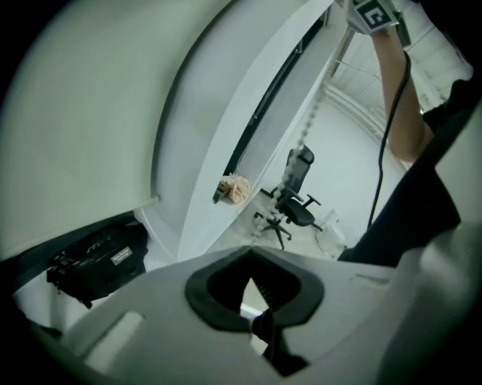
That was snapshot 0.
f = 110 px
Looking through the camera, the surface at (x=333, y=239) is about 1.7 metres away.
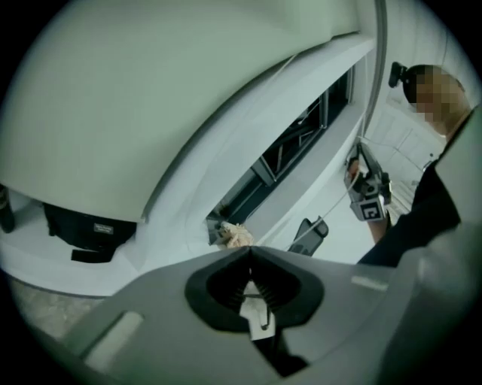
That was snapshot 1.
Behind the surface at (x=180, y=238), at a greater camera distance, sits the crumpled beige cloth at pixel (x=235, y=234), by 0.5 metres.
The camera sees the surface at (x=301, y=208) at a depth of 1.2 metres.
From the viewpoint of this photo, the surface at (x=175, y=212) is 0.2 metres away.
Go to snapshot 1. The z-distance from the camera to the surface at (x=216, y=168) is 0.2 metres.
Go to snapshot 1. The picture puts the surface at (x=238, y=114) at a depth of 0.2 metres.
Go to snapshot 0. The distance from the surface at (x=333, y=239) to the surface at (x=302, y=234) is 0.7 metres.
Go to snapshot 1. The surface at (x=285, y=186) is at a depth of 0.9 metres.
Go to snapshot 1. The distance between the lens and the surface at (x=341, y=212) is 1.7 metres.
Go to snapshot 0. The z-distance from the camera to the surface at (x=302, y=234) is 1.8 metres.
